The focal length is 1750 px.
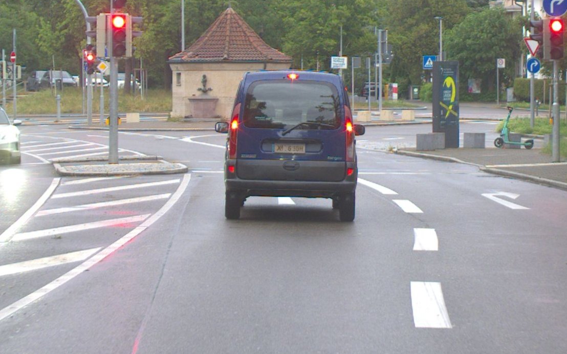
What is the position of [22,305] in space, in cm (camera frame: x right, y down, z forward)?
(-191, 93, 1281)

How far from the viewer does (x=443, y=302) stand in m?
13.3

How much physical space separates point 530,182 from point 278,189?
1120cm

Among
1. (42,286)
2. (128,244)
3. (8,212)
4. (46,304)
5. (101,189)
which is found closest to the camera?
(46,304)

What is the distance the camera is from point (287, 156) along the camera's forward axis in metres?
20.8

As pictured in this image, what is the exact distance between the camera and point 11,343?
1081 cm

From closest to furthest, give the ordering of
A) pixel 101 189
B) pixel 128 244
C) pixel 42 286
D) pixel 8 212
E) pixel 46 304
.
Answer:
pixel 46 304 → pixel 42 286 → pixel 128 244 → pixel 8 212 → pixel 101 189

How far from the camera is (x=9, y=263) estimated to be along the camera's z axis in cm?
1616

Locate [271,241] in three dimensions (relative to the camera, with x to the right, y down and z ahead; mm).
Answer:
(-118, 664, 18305)

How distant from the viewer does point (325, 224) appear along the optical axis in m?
20.8

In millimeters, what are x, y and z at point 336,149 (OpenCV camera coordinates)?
(636, -324, 20825)

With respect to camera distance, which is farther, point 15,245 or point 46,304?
point 15,245

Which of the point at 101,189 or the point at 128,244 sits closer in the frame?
the point at 128,244

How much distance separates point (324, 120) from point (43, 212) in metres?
4.52

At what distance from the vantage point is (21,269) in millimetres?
15565

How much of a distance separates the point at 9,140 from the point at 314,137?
20967mm

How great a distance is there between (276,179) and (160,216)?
1861 mm

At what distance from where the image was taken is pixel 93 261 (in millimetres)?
16172

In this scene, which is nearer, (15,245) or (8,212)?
(15,245)

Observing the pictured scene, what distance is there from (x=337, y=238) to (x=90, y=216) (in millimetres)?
4500

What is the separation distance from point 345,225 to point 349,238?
172 centimetres

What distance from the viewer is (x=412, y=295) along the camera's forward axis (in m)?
13.7

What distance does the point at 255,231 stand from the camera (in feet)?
63.7
